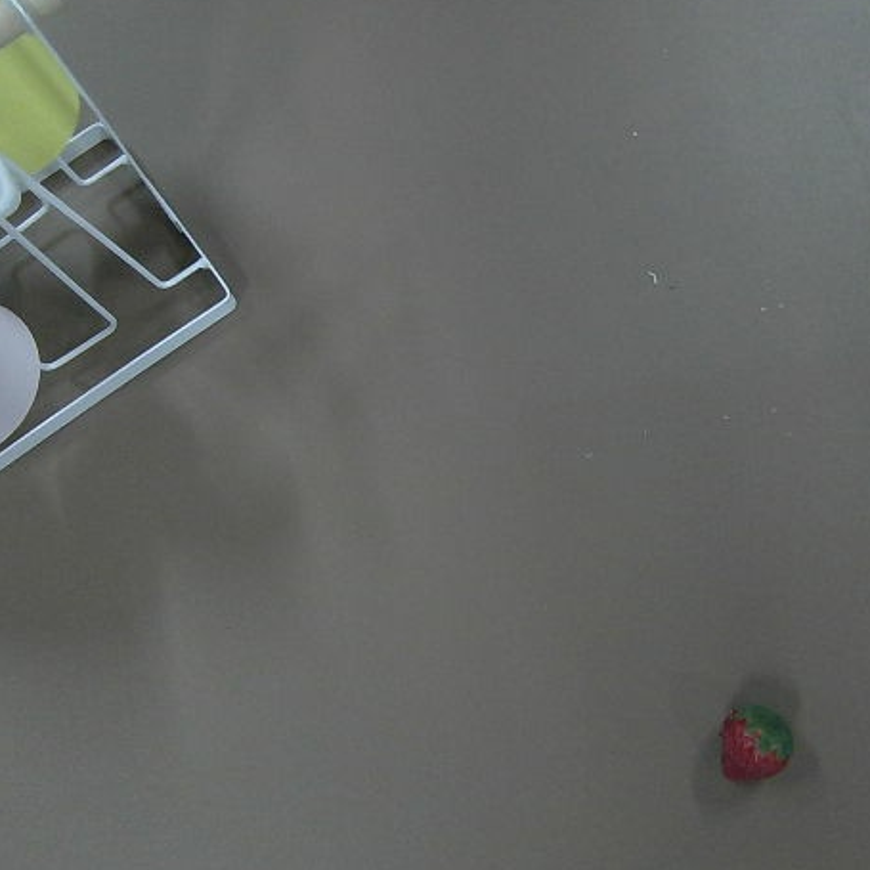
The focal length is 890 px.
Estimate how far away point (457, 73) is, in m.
0.51
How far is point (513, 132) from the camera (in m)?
0.50
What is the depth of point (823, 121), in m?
0.50
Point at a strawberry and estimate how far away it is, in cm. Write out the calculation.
Pixel: (754, 735)
Edges: (757, 706), (757, 779)
Size in the image = 779 - 706 = 73 px
True size ≈ 3.1 cm
Distance from the camera = focal length * true size / size in the image = 890 * 3.1 / 73 = 37.8 cm
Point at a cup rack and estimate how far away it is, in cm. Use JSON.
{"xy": [142, 289], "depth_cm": 47.9}
